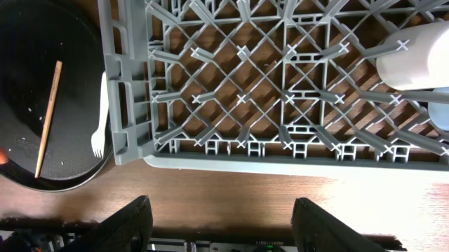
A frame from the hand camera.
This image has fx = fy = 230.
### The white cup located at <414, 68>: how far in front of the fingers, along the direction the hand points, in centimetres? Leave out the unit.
16.0

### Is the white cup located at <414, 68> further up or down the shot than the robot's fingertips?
up

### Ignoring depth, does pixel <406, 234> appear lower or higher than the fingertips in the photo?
lower

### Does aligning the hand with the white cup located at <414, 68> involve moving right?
yes

